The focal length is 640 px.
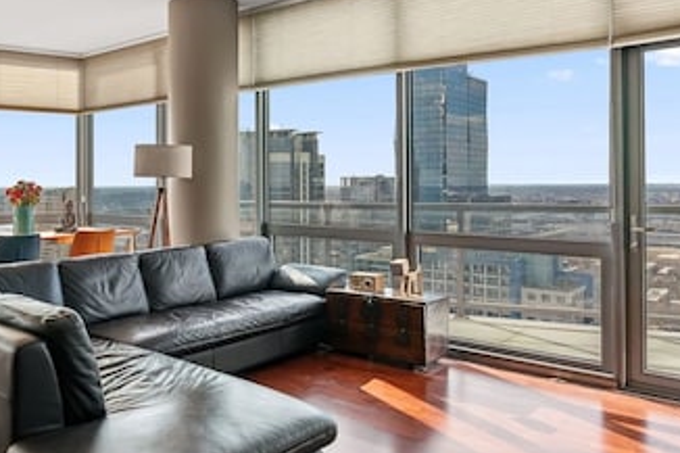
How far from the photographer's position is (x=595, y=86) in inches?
170

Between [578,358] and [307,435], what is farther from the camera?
[578,358]

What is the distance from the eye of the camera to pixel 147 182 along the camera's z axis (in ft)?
22.7

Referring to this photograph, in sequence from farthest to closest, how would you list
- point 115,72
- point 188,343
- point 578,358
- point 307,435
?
point 115,72 → point 578,358 → point 188,343 → point 307,435

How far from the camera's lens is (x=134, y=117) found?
6.92 m

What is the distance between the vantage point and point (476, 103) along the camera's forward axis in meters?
4.78

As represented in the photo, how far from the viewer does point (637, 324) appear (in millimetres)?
4235

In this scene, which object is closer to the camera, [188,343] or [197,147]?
[188,343]

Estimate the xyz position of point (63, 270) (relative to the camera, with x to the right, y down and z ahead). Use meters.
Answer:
(-1.61, 0.26, 3.55)

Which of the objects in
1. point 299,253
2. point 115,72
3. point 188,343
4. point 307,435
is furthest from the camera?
point 115,72

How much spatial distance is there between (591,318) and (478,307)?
0.72 meters

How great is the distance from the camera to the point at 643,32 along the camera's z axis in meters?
3.97

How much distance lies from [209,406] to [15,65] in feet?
19.1

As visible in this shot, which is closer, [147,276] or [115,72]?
[147,276]

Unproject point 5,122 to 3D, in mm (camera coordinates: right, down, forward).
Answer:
(-3768, -1174, 6675)

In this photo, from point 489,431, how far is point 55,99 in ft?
19.2

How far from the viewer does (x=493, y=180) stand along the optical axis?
4694mm

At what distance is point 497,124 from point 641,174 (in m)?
0.95

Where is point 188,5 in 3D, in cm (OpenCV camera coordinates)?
(-125, -183, 510)

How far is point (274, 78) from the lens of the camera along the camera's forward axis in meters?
5.50

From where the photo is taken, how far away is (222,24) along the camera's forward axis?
205 inches

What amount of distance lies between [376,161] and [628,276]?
6.16 ft

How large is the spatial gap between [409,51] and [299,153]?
53.8 inches
